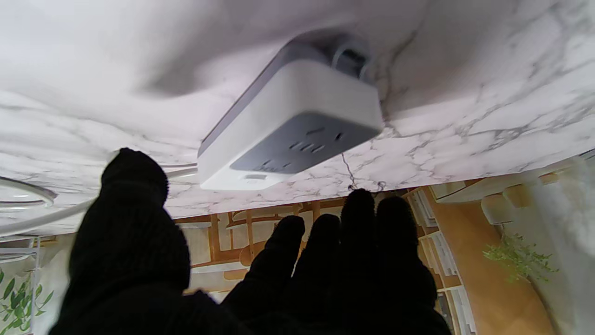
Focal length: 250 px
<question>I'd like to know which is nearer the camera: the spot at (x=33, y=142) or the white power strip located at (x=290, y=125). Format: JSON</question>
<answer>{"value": "white power strip located at (x=290, y=125)"}</answer>
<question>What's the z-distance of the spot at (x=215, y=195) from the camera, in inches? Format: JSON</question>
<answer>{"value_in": 12.4}</answer>
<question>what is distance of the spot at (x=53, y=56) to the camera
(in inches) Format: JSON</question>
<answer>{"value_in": 3.3}</answer>
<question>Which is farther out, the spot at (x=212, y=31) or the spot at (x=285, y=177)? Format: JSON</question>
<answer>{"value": "spot at (x=285, y=177)"}</answer>
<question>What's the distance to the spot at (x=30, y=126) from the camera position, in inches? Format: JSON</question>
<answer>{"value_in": 4.8}</answer>
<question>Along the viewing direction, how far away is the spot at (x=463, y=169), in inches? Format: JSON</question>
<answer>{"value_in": 12.8}</answer>
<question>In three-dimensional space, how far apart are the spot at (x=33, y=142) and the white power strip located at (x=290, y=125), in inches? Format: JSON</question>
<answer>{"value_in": 5.8}</answer>
